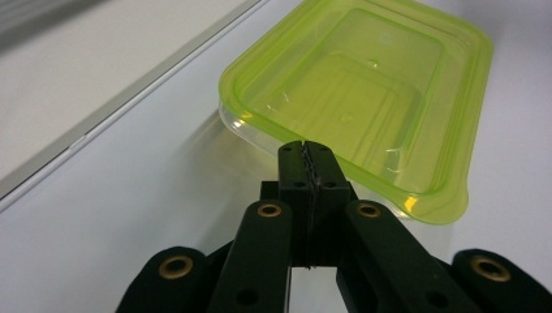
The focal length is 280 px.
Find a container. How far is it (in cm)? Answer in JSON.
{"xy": [361, 78], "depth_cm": 21.1}
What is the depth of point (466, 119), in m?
0.184
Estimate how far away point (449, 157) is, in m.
0.169
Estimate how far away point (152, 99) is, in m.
0.180
